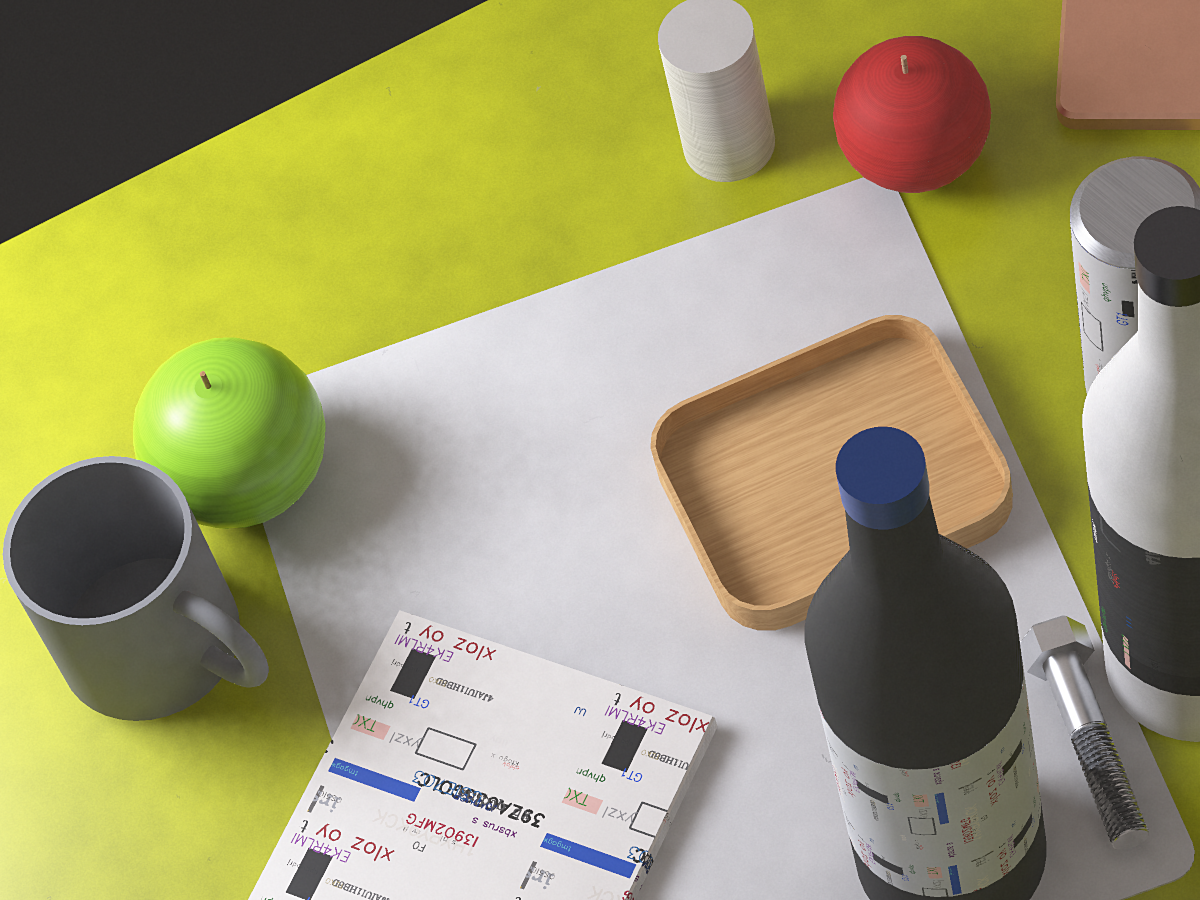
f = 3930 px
Input: From where this photo was taken, how far away is the bolt located at (1085, 723)? Answer in m.
Output: 1.56
Input: the depth at the tray located at (786, 445)? Answer in m.
Output: 1.67
Input: Can you estimate how far the bottle located at (923, 694) is from the surface at (174, 664)? Answer in m.
Output: 0.38
Input: Estimate the camera's range to the cylinder located at (717, 88). Answer in m.
Output: 1.69
Input: If you measured straight from the bolt located at (1085, 723) to the cylinder located at (717, 88) with a ruler, what would you get? Answer in m.
Output: 0.33
Input: distance from camera to the surface at (78, 377)? Answer in m.
Output: 1.75
Input: Which is further off, the surface at (63, 481) or the bottle located at (923, 694)?
Output: surface at (63, 481)
Input: Checking: how far is the surface at (1032, 681) from my camera right now? Answer in m.
Output: 1.59
